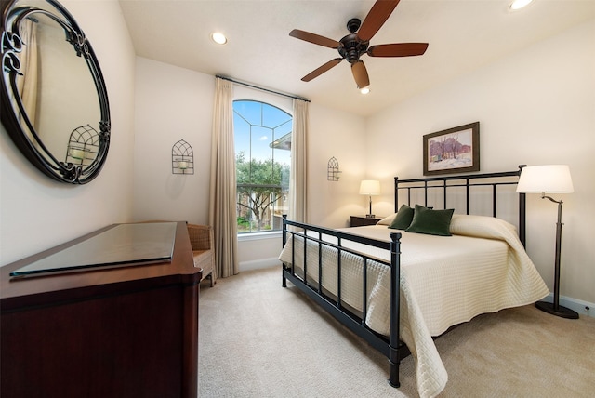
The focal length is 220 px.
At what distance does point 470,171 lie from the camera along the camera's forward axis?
2.89 meters

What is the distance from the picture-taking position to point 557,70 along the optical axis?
224cm

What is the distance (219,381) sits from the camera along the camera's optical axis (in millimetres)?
1321

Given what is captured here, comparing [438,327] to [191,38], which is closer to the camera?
[438,327]

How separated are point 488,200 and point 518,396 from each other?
7.25 ft

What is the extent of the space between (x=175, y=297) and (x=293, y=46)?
2.69 m

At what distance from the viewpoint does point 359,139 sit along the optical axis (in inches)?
173

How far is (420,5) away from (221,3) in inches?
68.2

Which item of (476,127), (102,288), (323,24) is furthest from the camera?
(476,127)

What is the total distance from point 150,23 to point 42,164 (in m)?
2.08

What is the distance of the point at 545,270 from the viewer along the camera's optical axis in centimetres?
233

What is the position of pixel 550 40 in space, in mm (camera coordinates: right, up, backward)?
(2633, 1647, -2271)

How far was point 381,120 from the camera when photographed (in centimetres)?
417

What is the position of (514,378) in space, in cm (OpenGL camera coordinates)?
(133, -110, -134)

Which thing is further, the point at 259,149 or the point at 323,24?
the point at 259,149

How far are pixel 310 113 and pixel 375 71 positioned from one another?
4.13 feet

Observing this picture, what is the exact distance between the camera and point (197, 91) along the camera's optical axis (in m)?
2.97

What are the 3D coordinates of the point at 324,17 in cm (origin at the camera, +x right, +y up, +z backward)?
(26, 169, -204)

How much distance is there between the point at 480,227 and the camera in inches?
89.1

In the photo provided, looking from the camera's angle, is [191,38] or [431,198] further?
[431,198]

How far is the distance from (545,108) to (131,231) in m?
3.98

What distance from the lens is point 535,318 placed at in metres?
1.99

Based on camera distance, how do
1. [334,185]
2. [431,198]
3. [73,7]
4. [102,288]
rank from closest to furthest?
[102,288] → [73,7] → [431,198] → [334,185]
